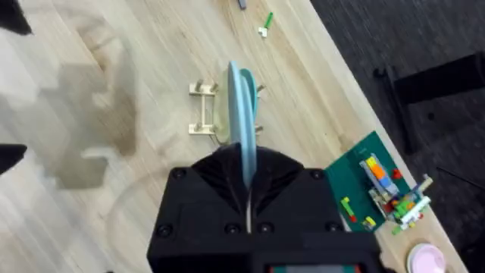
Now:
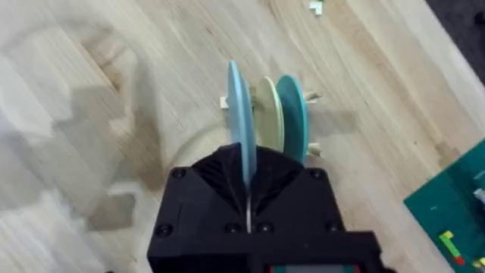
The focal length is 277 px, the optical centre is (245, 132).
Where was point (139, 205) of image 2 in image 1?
[111, 167]
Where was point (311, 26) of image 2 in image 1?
[259, 44]
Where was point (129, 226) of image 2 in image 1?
[99, 186]
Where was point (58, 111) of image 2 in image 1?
[45, 81]
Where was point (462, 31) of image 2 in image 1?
[365, 80]
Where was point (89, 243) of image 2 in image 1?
[57, 200]
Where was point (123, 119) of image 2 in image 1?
[105, 94]
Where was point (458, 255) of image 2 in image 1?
[352, 215]
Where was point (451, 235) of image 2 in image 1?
[348, 200]
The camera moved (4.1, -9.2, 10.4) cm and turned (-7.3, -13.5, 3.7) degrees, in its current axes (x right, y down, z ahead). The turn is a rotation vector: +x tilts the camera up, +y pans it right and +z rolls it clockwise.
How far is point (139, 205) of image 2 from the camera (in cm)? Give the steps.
Match in image 1: (111, 167)
Lens distortion: small
Corrected for the turn = (111, 167) rotated by (7.3, 13.5, -3.7) degrees = (187, 136)
Disparity in y = 136 - 205 = -69 px
Pixels from centre = 136 - 132 = 4 px
Depth = (focal length * move down - pixels from centre * move ahead) / disparity = (277 * (-9.2) - 4 * 10.4) / (-69) = (-2548.4 - 41.6) / (-69) = -2590 / (-69) = 37.5 cm
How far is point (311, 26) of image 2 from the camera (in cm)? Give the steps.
Match in image 1: (259, 44)
Lens distortion: small
Corrected for the turn = (259, 44) rotated by (7.3, 13.5, -3.7) degrees = (321, -4)
Disparity in y = -4 - 26 = -30 px
Pixels from centre = -4 - 132 = -136 px
Depth = (focal length * move down - pixels from centre * move ahead) / disparity = (277 * (-9.2) - (-136) * 10.4) / (-30) = (-2548.4 - (-1414.4)) / (-30) = -1134 / (-30) = 37.8 cm
